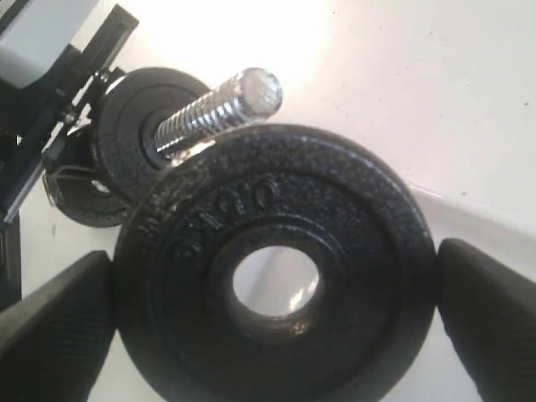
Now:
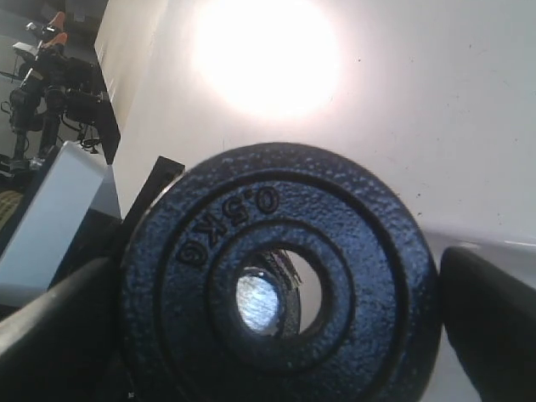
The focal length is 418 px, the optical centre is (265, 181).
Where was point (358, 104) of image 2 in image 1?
[327, 56]
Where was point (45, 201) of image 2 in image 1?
[44, 14]
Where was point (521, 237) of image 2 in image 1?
[423, 191]
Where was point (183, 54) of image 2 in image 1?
out of view
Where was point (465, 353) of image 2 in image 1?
on the gripper
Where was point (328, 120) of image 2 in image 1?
[294, 61]
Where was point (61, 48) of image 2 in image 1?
out of view
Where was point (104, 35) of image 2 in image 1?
out of view
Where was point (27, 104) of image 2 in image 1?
out of view
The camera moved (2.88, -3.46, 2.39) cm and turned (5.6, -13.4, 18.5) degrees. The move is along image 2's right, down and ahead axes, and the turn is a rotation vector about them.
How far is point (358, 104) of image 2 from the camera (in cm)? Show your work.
Same point in image 1: (327, 56)
Lens distortion: small
With the camera's turn undone = (327, 56) rotated by (-5.6, 13.4, -18.5) degrees = (389, 64)
Shift in y = 64 - 104 = -40 px
Pixels from centre = 64 - 181 = -117 px
Depth = (focal length * move down - pixels from centre * move ahead) / shift = (418 * (-3.46) - (-117) * 2.39) / (-40) = (-1446.28 - (-279.63)) / (-40) = -1166.65 / (-40) = 29.2 cm
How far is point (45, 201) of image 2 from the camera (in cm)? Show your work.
Same point in image 1: (44, 14)
Lens distortion: small
With the camera's turn undone = (44, 14) rotated by (-5.6, 13.4, -18.5) degrees = (130, 127)
Shift in x = 130 - 45 = 85 px
Pixels from centre = 130 - 265 = -135 px
Depth = (focal length * move right - pixels from centre * move ahead) / shift = (418 * 2.88 - (-135) * 2.39) / 85 = (1203.84 - (-322.65)) / 85 = 1526.49 / 85 = 18.0 cm
